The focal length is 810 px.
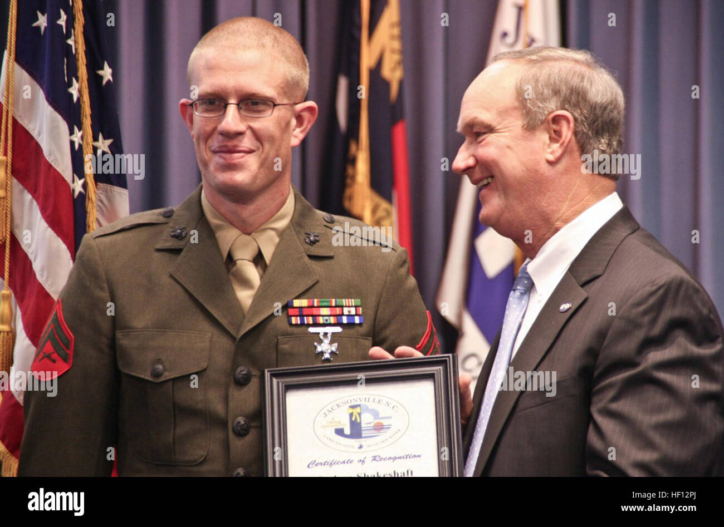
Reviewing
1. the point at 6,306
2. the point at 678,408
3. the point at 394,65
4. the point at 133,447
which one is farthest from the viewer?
the point at 394,65

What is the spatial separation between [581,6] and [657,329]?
8.27ft

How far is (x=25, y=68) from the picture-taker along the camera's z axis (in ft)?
9.62

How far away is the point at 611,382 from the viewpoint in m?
1.58

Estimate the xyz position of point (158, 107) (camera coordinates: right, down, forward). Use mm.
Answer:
(-876, -671, 3473)

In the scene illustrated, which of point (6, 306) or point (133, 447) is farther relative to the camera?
point (6, 306)

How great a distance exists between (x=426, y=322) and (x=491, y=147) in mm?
484

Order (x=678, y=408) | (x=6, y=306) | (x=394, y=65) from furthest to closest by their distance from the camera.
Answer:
1. (x=394, y=65)
2. (x=6, y=306)
3. (x=678, y=408)

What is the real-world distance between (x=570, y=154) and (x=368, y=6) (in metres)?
1.81

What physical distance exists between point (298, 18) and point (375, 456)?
89.1 inches

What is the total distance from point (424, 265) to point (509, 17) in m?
1.18

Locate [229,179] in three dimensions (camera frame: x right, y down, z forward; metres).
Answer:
(-0.32, -0.20, 1.96)

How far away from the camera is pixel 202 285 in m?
1.97

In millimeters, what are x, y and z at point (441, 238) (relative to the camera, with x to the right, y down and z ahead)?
(350, -111, 3562)

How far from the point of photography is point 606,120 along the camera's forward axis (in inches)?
77.4

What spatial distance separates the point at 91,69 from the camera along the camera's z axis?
308 cm

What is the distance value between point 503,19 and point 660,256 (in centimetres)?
220

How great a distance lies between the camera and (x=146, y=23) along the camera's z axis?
3.49 metres

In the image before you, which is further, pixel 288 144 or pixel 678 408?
pixel 288 144

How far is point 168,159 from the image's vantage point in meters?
3.47

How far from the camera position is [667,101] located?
145 inches

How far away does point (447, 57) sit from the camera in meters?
3.65

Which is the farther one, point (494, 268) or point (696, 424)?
point (494, 268)
